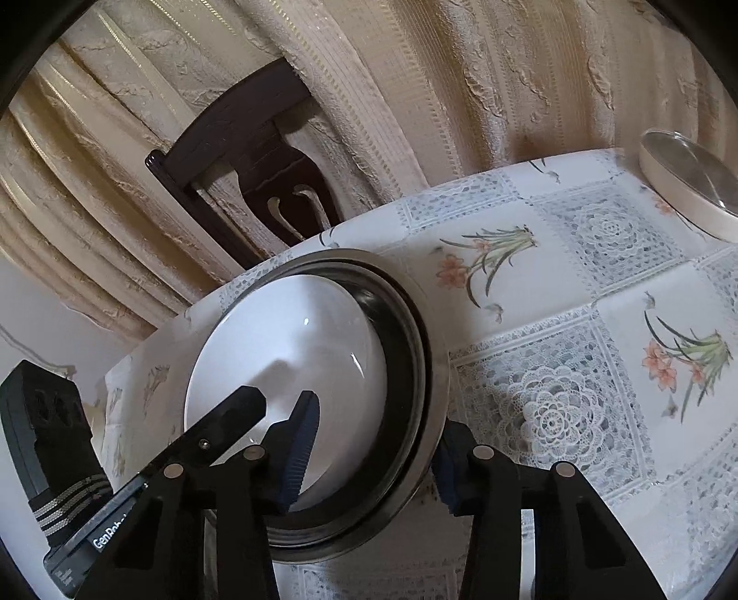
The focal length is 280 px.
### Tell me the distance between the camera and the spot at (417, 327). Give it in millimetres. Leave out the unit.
108

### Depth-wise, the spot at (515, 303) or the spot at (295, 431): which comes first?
spot at (295, 431)

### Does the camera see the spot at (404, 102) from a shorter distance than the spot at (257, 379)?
No

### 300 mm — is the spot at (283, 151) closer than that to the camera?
No

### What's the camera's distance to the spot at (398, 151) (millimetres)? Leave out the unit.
334

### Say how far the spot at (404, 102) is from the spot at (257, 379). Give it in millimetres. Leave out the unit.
347

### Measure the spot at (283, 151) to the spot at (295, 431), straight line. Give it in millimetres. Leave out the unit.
471

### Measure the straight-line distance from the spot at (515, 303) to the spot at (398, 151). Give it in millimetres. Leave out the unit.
293

